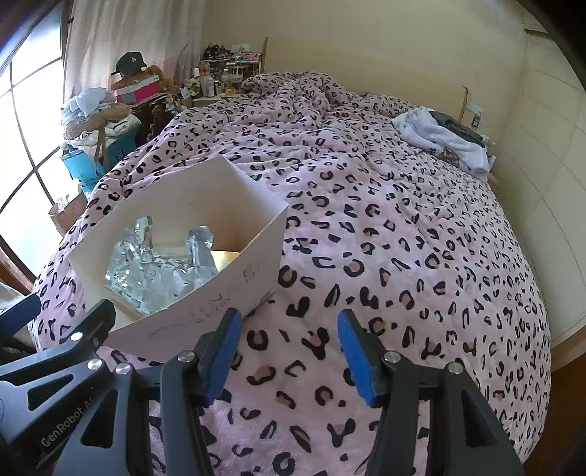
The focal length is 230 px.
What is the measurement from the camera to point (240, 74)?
1282mm

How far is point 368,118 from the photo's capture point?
0.888m

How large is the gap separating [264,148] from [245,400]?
2.078 feet

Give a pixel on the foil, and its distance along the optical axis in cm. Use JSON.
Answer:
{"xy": [146, 264], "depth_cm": 17.5}

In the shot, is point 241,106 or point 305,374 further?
point 241,106

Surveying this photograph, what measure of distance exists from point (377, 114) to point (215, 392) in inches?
50.73

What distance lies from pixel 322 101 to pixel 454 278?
0.947m

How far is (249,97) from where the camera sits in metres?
1.021

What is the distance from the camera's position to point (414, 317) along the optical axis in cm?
31.9

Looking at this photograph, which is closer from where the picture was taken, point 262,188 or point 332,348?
point 262,188

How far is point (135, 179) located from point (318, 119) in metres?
0.719

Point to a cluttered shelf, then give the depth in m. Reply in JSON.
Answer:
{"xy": [227, 69], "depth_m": 1.261}

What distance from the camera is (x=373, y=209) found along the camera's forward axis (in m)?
0.467

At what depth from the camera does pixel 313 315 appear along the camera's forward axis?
1.063ft

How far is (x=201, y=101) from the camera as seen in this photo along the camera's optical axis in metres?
1.331

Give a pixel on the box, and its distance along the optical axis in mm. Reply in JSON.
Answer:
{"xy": [253, 256], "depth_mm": 184}

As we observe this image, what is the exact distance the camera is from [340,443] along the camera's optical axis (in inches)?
8.30

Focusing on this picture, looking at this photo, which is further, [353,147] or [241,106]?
[241,106]

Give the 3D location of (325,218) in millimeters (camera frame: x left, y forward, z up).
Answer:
(-73, 439, 68)

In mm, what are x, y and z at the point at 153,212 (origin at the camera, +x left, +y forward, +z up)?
(139, 199, 41)
